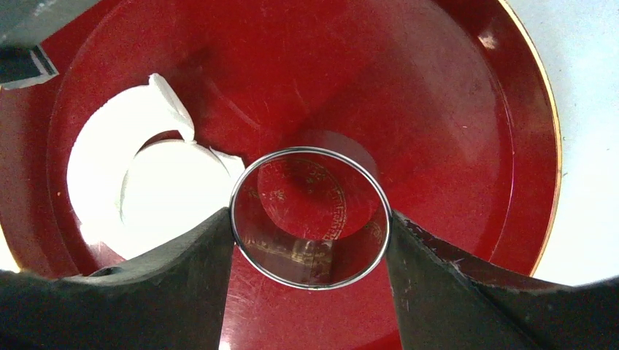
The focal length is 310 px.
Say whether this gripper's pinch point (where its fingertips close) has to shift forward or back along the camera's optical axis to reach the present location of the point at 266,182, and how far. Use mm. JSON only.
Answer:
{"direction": "forward", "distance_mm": 27}

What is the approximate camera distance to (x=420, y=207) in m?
0.198

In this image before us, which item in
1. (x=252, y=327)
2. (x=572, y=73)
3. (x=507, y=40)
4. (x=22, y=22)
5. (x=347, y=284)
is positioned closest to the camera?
(x=22, y=22)

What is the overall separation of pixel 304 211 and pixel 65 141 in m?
0.134

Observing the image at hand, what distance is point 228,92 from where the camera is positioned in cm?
16.8

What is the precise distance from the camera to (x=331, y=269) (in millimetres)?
147

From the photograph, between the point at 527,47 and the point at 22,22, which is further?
the point at 527,47

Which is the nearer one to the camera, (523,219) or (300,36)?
(300,36)

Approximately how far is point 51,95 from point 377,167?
0.177 meters

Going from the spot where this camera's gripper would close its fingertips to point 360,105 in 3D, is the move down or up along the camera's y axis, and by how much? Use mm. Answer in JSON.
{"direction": "up", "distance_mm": 57}

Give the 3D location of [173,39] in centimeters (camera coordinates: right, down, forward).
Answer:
(-7.0, -7.0, 15.8)

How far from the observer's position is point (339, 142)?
153 mm

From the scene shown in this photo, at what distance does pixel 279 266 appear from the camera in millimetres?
144

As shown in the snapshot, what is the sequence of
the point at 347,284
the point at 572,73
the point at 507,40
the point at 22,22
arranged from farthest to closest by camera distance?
the point at 572,73, the point at 507,40, the point at 347,284, the point at 22,22

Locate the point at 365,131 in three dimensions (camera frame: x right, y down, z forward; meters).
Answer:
(0.031, -0.026, 0.180)

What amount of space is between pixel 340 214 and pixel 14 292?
0.496 feet

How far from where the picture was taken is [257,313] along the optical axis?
0.217 meters

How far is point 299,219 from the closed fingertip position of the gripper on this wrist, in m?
0.033

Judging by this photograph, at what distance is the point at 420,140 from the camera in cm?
18.4

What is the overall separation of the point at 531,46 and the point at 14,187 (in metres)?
0.270

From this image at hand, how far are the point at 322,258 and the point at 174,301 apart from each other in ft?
0.301

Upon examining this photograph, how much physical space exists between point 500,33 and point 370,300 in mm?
180

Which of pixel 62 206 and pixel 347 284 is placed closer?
pixel 347 284

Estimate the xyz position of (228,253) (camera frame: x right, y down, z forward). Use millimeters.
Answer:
(-33, 31, 125)

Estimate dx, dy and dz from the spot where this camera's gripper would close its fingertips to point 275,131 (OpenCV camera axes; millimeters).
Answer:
(-20, -42, 27)

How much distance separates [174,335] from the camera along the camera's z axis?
75 mm

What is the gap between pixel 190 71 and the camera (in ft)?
0.537
